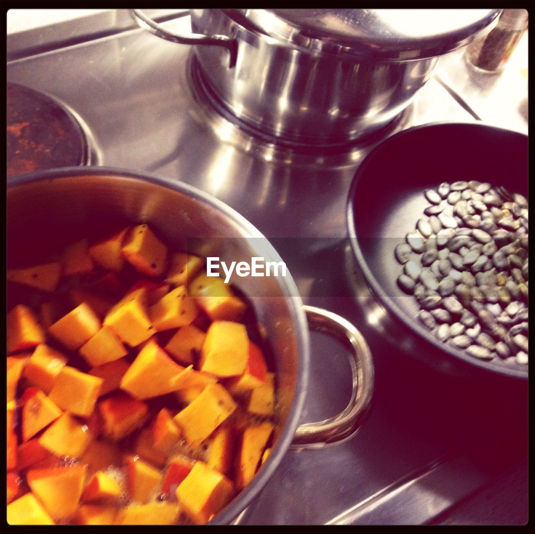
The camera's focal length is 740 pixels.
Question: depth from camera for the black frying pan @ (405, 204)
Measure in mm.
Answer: 548 mm

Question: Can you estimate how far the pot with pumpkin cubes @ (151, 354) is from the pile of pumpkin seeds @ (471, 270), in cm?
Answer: 23.7 cm

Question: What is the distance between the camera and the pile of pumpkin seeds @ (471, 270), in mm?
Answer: 517 mm

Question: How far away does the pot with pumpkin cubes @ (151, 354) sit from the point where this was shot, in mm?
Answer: 409 mm

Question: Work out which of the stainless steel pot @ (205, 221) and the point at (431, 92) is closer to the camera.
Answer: the stainless steel pot @ (205, 221)

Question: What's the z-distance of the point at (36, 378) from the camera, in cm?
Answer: 41.4 cm

